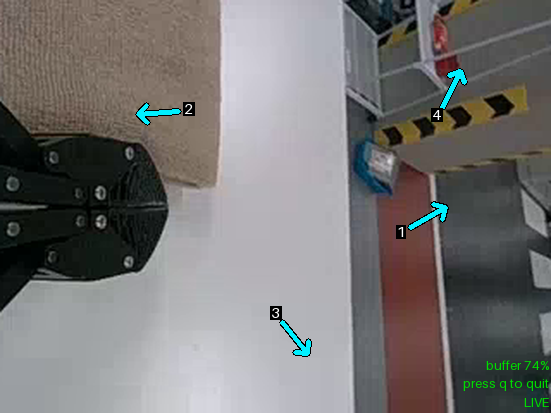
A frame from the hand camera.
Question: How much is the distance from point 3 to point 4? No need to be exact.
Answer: 196 centimeters.

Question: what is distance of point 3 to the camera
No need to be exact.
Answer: 37 centimeters.

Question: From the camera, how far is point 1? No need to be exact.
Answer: 342 centimeters.

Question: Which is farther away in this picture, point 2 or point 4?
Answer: Point 4.

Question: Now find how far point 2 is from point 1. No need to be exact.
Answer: 359 centimeters.

